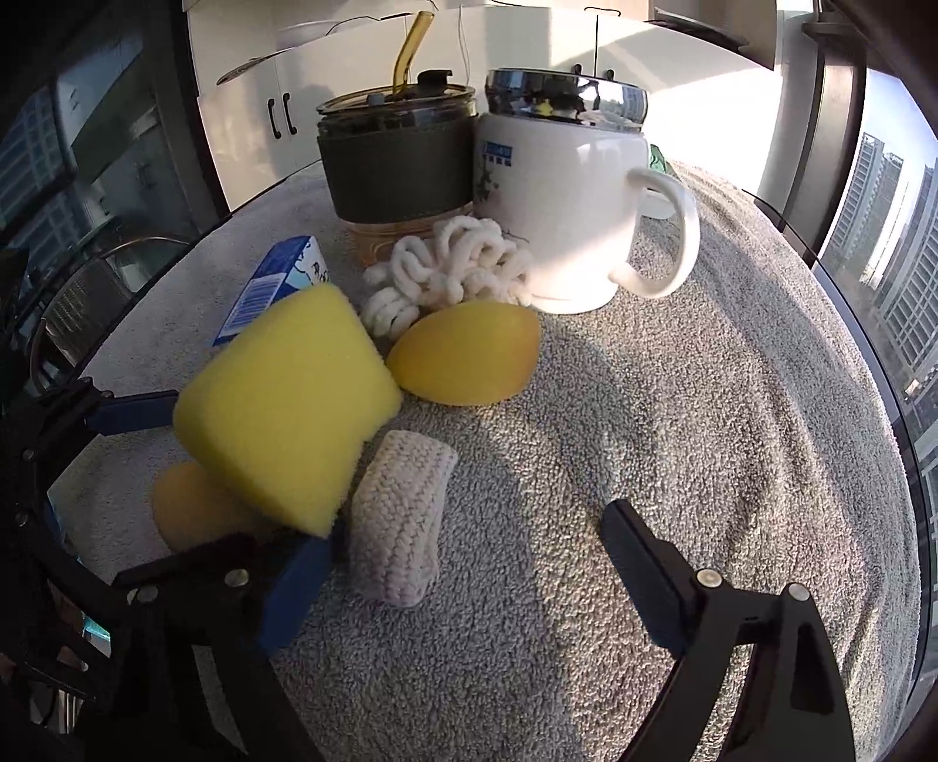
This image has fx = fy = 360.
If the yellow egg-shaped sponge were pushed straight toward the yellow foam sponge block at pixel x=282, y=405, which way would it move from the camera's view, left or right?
Left
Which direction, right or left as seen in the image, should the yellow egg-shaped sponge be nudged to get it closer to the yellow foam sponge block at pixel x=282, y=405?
Left
